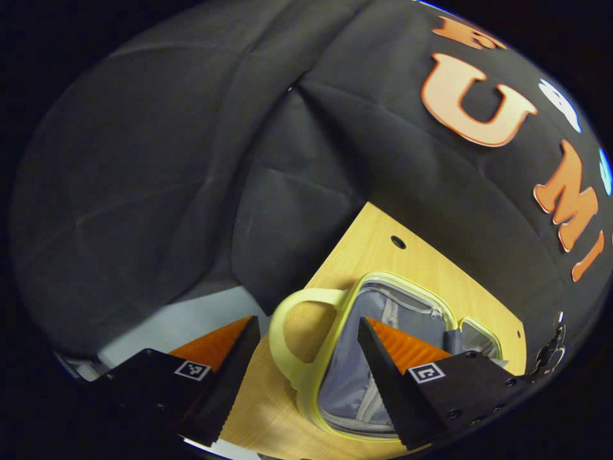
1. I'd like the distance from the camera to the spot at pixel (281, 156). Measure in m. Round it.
0.67
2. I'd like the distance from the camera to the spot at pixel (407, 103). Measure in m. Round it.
0.44
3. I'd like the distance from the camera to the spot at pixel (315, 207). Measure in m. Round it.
0.75
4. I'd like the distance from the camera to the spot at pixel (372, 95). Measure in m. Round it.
0.47
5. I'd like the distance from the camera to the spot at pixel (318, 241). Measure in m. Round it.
0.80
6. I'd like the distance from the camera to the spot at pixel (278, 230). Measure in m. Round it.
0.79
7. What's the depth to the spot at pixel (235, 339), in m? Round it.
0.09
